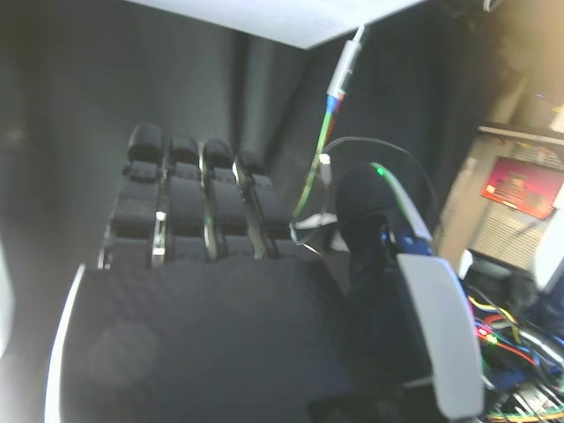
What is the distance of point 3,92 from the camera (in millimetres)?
522
